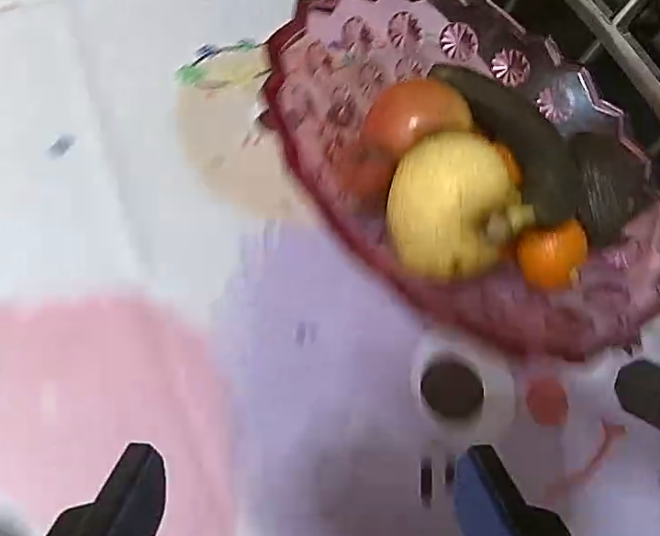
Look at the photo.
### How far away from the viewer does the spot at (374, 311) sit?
about 30.1 cm

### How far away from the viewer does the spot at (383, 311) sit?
about 30.3 cm

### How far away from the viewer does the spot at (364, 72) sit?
about 34.7 cm

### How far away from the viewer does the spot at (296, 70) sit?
about 29.1 cm

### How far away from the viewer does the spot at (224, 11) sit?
about 38.1 cm

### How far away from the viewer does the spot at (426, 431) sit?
about 27.8 cm

